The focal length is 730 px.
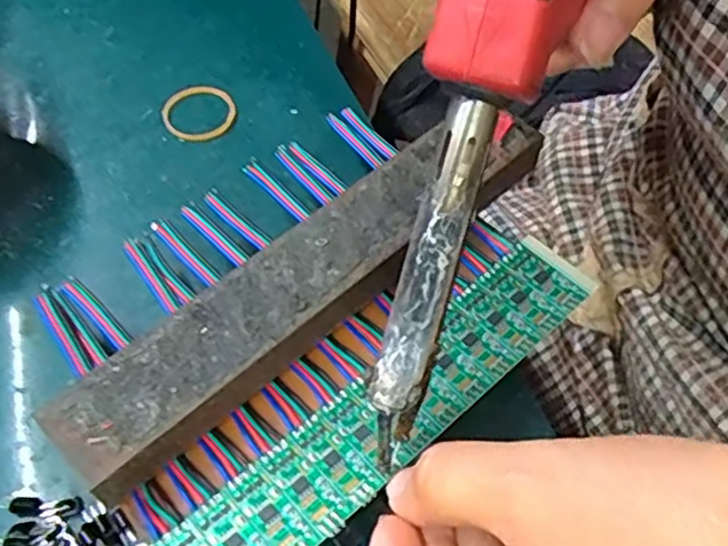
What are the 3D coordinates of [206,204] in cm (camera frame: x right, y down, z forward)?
(-5.9, -2.6, 27.9)

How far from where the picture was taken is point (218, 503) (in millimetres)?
214

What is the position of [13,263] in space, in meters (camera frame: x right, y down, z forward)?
(-0.134, -0.003, 0.289)

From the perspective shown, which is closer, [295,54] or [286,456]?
[286,456]

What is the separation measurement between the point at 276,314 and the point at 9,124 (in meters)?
0.186

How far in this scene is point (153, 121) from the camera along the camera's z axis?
1.086ft

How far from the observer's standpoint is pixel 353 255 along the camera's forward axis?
0.239 meters

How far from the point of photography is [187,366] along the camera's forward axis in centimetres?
21.9

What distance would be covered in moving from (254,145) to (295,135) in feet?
0.060

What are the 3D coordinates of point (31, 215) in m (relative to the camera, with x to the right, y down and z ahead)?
(-0.133, -0.023, 0.302)

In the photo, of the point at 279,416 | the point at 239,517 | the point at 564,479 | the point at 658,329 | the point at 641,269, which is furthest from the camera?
the point at 641,269

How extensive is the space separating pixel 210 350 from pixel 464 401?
0.080 metres

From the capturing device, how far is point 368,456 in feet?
0.720

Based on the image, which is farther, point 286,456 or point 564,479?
point 286,456

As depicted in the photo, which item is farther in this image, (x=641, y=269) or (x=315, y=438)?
(x=641, y=269)

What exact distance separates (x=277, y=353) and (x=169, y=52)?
19.4cm

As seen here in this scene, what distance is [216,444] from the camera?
0.226m

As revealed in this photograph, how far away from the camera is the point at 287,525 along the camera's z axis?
0.209m

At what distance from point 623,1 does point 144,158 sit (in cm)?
20.3

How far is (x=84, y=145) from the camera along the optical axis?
321mm

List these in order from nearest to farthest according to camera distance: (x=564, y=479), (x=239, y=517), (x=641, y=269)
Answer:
(x=564, y=479)
(x=239, y=517)
(x=641, y=269)

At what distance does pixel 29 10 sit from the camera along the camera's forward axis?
0.383 metres
